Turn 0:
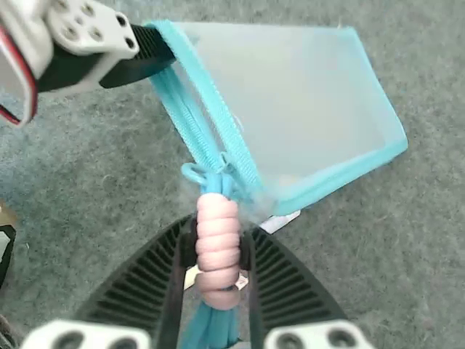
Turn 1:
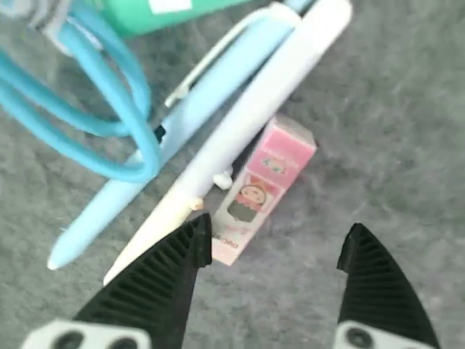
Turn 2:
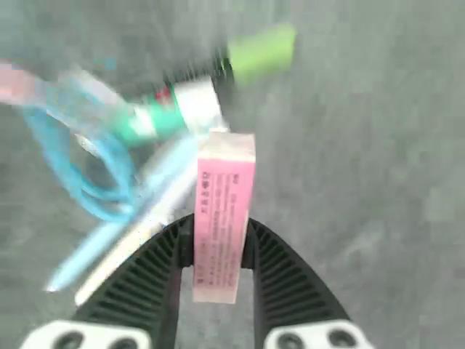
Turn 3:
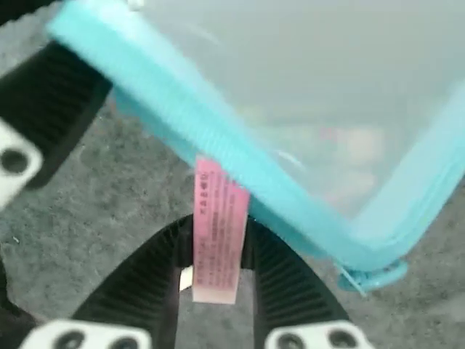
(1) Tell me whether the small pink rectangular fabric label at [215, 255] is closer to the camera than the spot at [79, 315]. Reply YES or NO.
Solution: NO
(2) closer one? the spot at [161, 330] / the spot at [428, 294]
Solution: The closer one is the spot at [161, 330].
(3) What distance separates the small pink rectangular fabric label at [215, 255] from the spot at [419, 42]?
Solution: 15.5 cm or so.
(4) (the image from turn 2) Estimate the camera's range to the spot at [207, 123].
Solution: It's 20.0 cm away.
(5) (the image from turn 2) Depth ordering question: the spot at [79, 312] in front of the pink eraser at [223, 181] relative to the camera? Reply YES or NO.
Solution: YES
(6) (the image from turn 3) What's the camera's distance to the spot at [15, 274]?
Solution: I'd say 22.4 cm.
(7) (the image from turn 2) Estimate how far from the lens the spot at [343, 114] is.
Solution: I'd estimate 21.3 cm.
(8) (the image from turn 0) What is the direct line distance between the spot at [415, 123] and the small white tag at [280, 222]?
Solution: roughly 16.7 cm
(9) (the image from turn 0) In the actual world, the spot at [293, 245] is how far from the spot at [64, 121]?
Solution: 22.5 cm or so.
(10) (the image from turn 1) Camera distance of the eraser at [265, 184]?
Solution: The eraser at [265, 184] sits about 12.0 cm away.
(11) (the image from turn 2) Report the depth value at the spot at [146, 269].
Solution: I'd say 10.0 cm.
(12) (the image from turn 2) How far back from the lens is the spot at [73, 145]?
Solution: Somewhere near 20.7 cm.
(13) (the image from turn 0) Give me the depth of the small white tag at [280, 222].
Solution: The small white tag at [280, 222] sits about 29.0 cm away.
